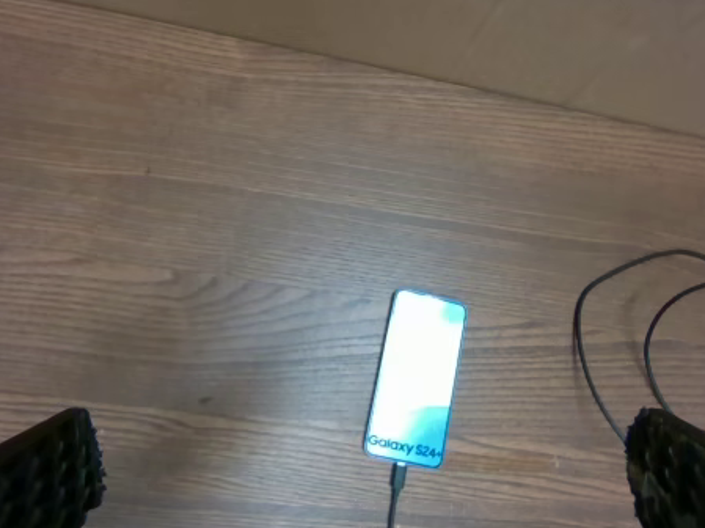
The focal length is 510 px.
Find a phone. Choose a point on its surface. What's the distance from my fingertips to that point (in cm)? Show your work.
Where the fingertips would meet: pixel (345, 439), depth ~ 9.5 cm
Phone: pixel (420, 359), depth ~ 49.1 cm
Ahead = object depth - fingertip depth = 49.1 - 9.5 = 39.6 cm
Right of the fingertips ~ 6.8 cm
Down from the fingertips ~ 6.3 cm
Straight-line distance = sqrt(ahead**2 + right**2 + down**2) = sqrt(39.6**2 + 6.8**2 + 6.3**2) = 40.7 cm
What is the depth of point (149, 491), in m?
0.428
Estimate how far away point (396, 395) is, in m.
0.479
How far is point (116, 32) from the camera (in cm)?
50.9
